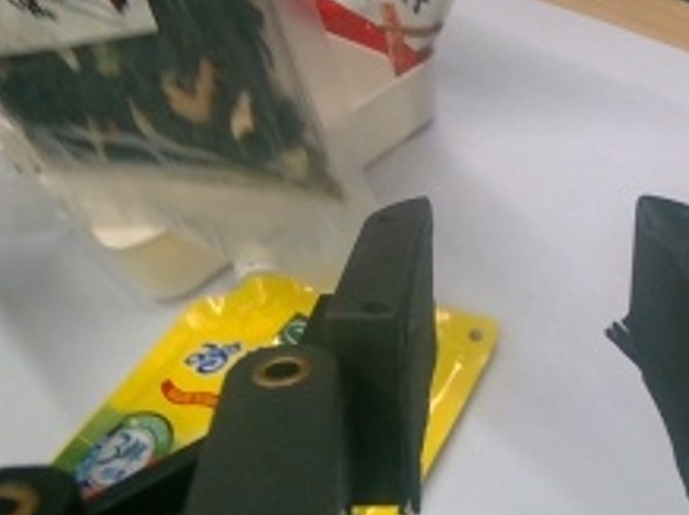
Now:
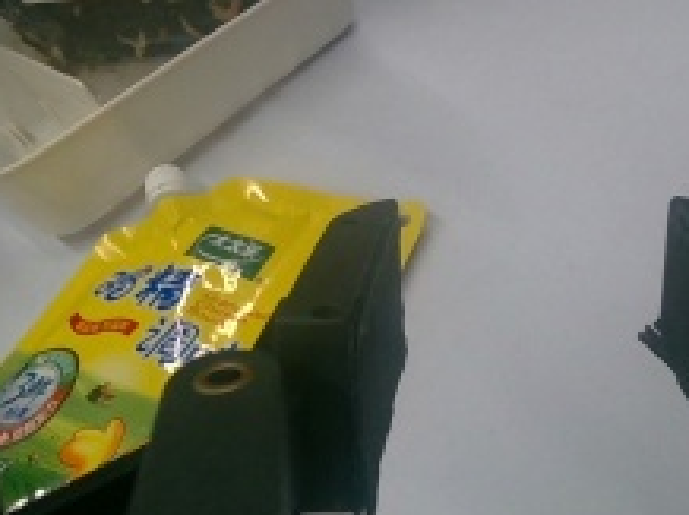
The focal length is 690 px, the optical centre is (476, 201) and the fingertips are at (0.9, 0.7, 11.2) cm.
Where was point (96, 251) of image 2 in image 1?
[186, 316]
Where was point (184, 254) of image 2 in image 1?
[272, 337]
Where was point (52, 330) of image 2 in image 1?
[144, 392]
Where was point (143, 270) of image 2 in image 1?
[233, 346]
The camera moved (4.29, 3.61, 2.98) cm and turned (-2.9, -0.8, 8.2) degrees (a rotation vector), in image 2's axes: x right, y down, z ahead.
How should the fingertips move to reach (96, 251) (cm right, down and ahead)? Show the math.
Match in image 1: (186, 316)
Lens distortion: small
Corrected for the turn = (186, 316) rotated by (2.9, 0.8, -8.2) degrees = (216, 319)
Disparity in x = 216 - 96 = 120 px
Pixels from centre = 216 - 476 = -260 px
Depth = (focal length · move right - pixels from centre · move ahead) / disparity = (690 · 4.29 - (-260) · 2.98) / 120 = (2960.1 - (-774.8)) / 120 = 3734.9 / 120 = 31.1 cm
Right of the camera = (x - centre x) · depth / focal length = (96 - 476) · 31.1 / 690 = -17.1 cm
Down from the camera = (y - centre y) · depth / focal length = (251 - 201) · 31.1 / 690 = 2.3 cm
From the fingertips = (right, down, depth) - fingertips = (-17.1, 2.3, 31.1) - (0.9, 0.7, 11.2) = (-18.0, 1.6, 19.9) cm
Between the fingers? no
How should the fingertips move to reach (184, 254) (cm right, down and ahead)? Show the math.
Match in image 1: (272, 337)
Lens distortion: small
Corrected for the turn = (272, 337) rotated by (2.9, 0.8, -8.2) degrees = (303, 327)
Disparity in x = 303 - 184 = 119 px
Pixels from centre = 303 - 476 = -173 px
Depth = (focal length · move right - pixels from centre · move ahead) / disparity = (690 · 4.29 - (-173) · 2.98) / 119 = (2960.1 - (-515.54)) / 119 = 3475.64 / 119 = 29.2 cm
Right of the camera = (x - centre x) · depth / focal length = (184 - 476) · 29.2 / 690 = -12.4 cm
Down from the camera = (y - centre y) · depth / focal length = (254 - 201) · 29.2 / 690 = 2.2 cm
From the fingertips = (right, down, depth) - fingertips = (-12.4, 2.2, 29.2) - (0.9, 0.7, 11.2) = (-13.3, 1.5, 18.0) cm
Between the fingers? no
